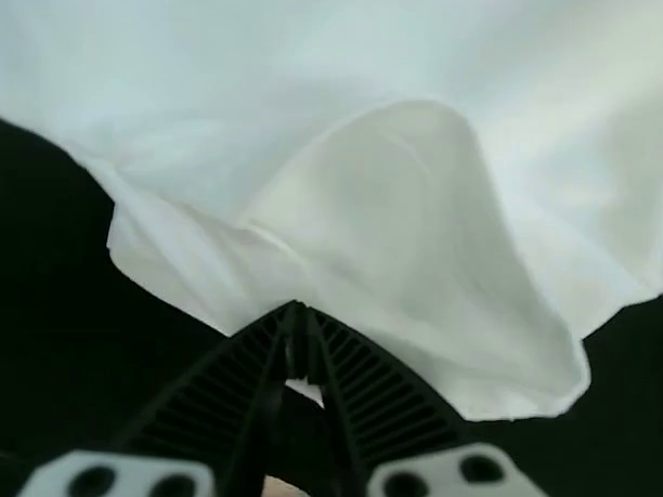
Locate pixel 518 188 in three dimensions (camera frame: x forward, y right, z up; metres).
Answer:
(0.131, 0.049, 0.016)

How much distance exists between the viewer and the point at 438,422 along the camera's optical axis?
0.298 ft

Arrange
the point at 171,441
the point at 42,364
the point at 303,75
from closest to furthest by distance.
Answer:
the point at 171,441 → the point at 303,75 → the point at 42,364

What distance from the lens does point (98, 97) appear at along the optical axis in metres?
0.12

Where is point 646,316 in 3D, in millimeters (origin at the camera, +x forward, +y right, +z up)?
(152, 96, -21)

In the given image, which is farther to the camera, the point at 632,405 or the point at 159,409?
the point at 632,405

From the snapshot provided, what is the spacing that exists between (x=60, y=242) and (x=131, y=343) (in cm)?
4.5

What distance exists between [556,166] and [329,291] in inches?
2.70

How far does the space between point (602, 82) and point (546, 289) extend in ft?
0.18

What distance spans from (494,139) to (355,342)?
0.06 metres

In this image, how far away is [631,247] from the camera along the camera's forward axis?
0.440ft

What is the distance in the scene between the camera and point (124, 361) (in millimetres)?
184

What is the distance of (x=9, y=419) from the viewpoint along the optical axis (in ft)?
0.69

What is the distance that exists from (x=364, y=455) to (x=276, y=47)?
89 millimetres

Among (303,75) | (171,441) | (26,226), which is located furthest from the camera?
(26,226)

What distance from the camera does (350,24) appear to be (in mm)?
110

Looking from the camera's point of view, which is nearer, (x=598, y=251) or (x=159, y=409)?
(x=159, y=409)

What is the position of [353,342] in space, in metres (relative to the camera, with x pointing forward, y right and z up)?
(0.112, 0.005, -0.021)

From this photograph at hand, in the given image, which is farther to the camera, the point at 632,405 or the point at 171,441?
the point at 632,405

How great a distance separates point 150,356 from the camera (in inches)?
7.11

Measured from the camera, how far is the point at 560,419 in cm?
18.1

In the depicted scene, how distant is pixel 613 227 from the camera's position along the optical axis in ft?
0.44
